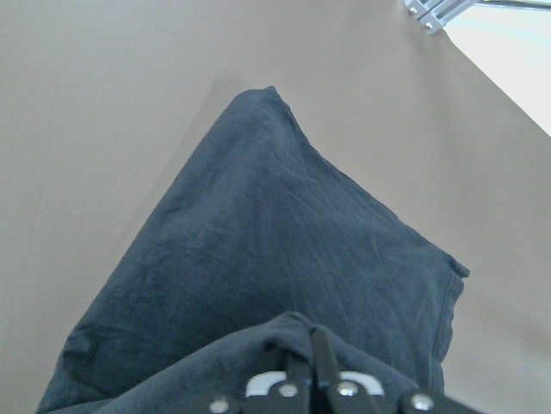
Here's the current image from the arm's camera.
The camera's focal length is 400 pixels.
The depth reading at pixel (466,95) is 0.640 m.
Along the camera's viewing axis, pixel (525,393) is 0.502 m out.
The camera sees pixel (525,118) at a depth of 0.693 m.
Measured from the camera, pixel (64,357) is 0.238 m away.
